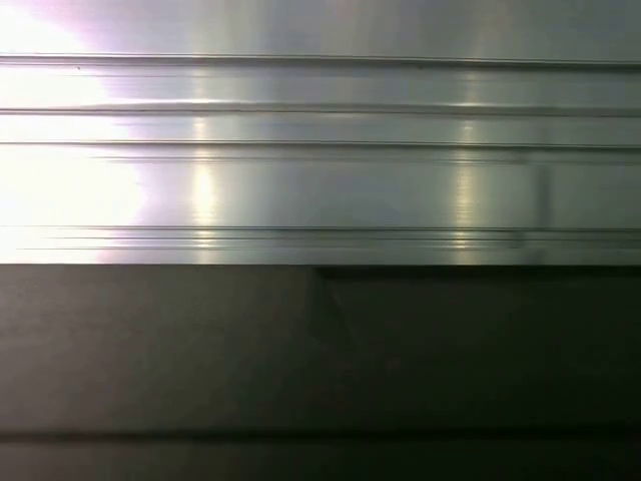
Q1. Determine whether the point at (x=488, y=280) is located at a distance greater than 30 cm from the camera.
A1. No

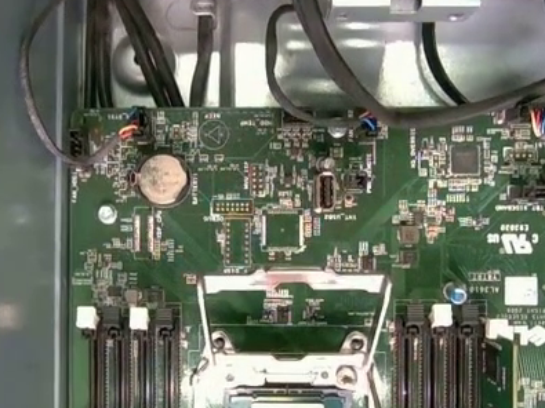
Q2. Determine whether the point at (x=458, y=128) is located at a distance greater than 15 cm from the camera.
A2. Yes

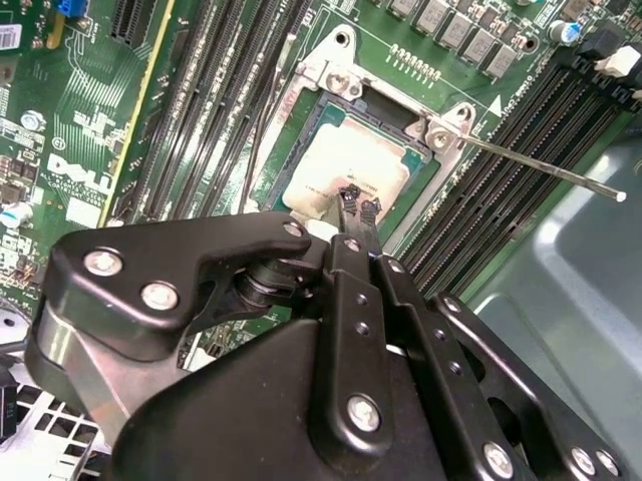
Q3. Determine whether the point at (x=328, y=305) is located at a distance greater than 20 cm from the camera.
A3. No

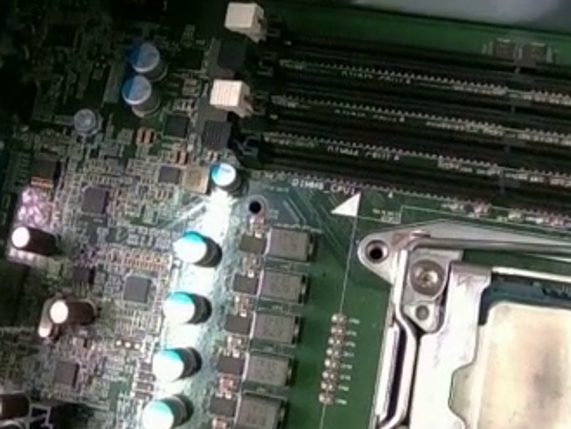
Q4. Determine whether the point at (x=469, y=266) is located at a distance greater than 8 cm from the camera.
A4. Yes

